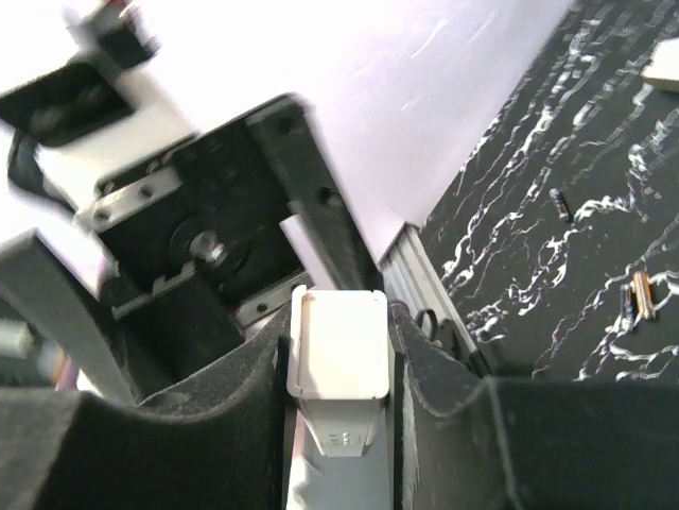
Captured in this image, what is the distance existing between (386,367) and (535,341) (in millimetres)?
426

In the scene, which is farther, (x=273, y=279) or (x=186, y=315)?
(x=273, y=279)

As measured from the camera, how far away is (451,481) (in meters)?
0.057

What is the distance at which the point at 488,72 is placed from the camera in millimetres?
653

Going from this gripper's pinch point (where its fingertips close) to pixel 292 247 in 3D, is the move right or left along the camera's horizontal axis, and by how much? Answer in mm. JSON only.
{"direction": "left", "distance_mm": 25}

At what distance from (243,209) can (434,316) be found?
453mm

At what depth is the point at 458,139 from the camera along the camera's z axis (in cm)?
70.9

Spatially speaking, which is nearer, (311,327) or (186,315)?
(311,327)

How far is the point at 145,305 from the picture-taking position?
0.689 feet

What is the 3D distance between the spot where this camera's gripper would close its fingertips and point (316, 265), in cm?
9.8

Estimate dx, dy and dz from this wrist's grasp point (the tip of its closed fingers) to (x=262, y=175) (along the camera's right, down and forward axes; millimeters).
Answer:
(-35, -54, 57)

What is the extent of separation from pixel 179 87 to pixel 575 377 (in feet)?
1.894

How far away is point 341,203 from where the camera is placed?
19.3cm

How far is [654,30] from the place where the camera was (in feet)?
1.533

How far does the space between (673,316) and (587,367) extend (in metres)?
0.091

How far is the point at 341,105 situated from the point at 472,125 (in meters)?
0.206

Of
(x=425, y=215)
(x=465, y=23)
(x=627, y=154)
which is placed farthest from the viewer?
(x=425, y=215)

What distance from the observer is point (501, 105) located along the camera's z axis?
2.187 feet

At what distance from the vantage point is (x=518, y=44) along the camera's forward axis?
63.4 centimetres

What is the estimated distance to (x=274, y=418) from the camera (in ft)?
0.360

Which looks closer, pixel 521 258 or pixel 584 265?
pixel 584 265

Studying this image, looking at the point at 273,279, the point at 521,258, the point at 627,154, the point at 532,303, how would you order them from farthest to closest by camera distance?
1. the point at 521,258
2. the point at 532,303
3. the point at 627,154
4. the point at 273,279

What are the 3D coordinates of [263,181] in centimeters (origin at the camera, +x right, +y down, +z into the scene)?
(-3.3, -3.3, 20.7)

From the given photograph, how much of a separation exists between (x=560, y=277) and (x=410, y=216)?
1.091 feet

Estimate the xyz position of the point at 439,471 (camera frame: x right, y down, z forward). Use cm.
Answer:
(1.4, 3.0, 6.2)

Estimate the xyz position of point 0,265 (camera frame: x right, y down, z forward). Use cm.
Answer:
(-12.5, 0.4, 17.6)

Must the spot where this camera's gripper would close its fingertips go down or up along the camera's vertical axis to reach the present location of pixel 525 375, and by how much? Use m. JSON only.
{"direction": "down", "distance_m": 0.112}
